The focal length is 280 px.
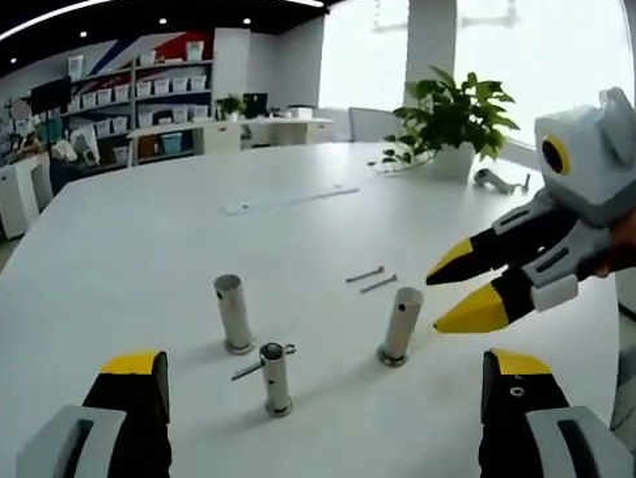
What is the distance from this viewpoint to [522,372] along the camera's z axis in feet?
0.233

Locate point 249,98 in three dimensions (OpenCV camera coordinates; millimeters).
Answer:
(-907, -1841, 3246)

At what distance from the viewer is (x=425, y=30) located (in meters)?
2.199

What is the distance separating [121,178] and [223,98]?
2.729m

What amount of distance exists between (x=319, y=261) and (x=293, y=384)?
174 mm

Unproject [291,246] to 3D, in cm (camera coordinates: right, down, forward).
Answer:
(-3.5, 1.0, 36.3)

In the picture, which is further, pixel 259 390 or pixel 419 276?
pixel 419 276

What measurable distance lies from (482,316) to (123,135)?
515.8 centimetres

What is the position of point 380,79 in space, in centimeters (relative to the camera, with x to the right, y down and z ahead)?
(80.9, -207.4, 311.9)

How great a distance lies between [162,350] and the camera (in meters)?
0.193

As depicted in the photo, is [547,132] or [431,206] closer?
[547,132]

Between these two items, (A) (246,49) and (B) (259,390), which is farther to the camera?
(A) (246,49)

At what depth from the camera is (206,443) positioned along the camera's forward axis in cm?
13.0

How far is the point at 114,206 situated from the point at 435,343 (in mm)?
611

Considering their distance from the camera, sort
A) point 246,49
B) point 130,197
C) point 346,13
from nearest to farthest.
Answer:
point 130,197 → point 346,13 → point 246,49

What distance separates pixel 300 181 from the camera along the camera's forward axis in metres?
0.640

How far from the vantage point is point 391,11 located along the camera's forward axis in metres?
2.597

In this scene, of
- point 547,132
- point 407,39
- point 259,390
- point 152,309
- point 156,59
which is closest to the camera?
point 547,132

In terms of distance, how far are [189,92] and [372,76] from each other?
306.0 cm

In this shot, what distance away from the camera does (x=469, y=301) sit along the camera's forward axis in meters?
0.155

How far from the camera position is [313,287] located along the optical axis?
0.288 metres

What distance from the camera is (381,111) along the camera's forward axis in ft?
5.553

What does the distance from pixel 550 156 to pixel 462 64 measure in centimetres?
291.8
